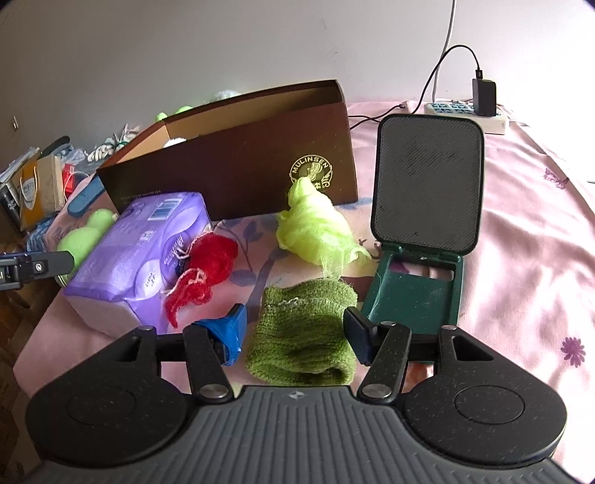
what depth is the spot at <438, 353> at
I need it in millimetres. Answer: 72 millimetres
what depth is the spot at <248, 468> at
I need it in millimetres. Answer: 35 millimetres
what depth is the spot at <291, 40> at
I need it in millimetres. Answer: 562 millimetres
what depth is the spot at <487, 130> at
I need it in millimetres. Answer: 391 millimetres
what depth is the spot at <450, 262> at
I need it in millimetres. Answer: 203 millimetres
what depth is the spot at <474, 285> at
I need it in millimetres. Answer: 187 millimetres
Tell me how far it is between the spot at <474, 285> and the spot at <248, 468>. I need it in millimetres. Answer: 213 millimetres
Checking: how far is the spot at <381, 267> from my camera right now (millimetres)? Answer: 217 millimetres
